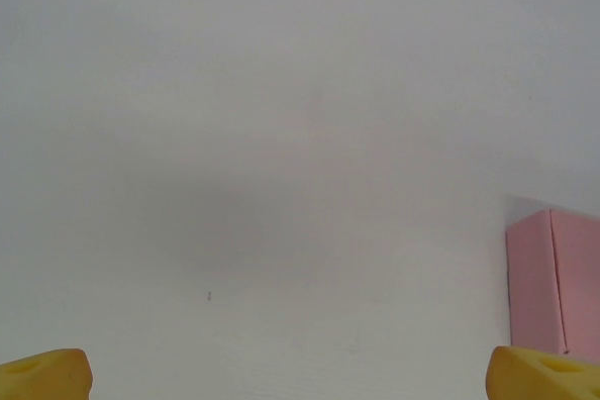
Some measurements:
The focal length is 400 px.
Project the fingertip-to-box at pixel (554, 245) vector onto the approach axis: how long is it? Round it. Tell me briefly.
Around 16 cm to go.
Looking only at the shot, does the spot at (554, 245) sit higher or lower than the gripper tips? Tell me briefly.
In the shot, the spot at (554, 245) appears higher than the gripper tips.
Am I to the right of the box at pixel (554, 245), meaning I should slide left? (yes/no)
No
